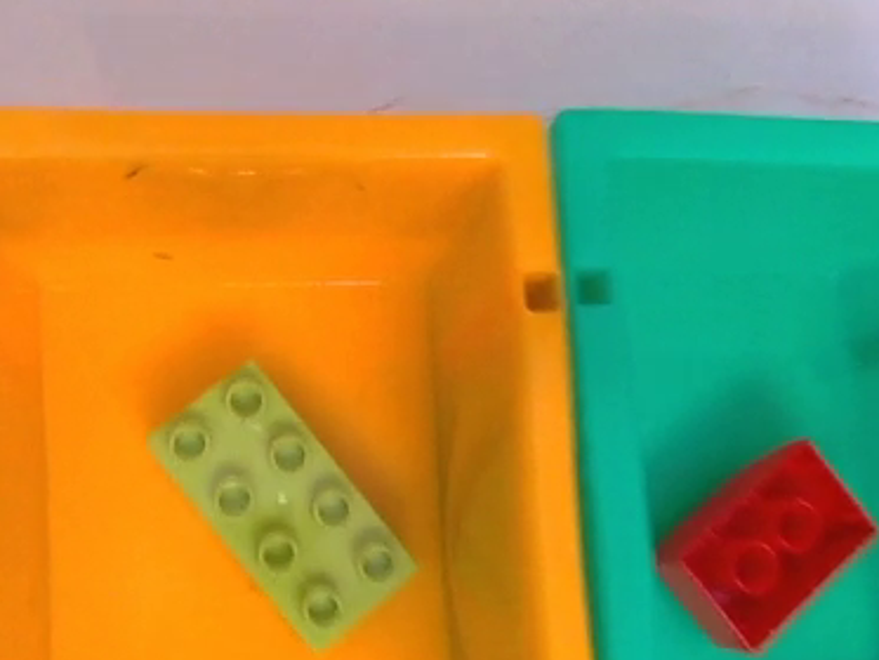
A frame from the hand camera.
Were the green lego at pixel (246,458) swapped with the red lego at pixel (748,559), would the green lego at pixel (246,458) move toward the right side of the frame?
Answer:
yes
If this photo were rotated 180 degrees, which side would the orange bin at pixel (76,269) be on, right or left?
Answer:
right
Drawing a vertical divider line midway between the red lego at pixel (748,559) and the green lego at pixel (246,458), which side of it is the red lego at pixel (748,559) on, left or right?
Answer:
right
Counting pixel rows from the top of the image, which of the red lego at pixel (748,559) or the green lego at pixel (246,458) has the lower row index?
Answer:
the green lego
